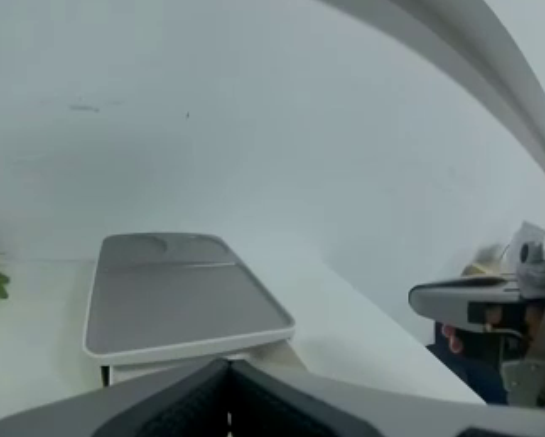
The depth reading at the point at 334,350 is 33 centimetres.
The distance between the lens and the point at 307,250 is 61 centimetres.
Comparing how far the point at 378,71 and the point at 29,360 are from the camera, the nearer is the point at 29,360.
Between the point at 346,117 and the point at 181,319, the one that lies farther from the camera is the point at 346,117.
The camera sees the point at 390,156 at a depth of 64 centimetres.
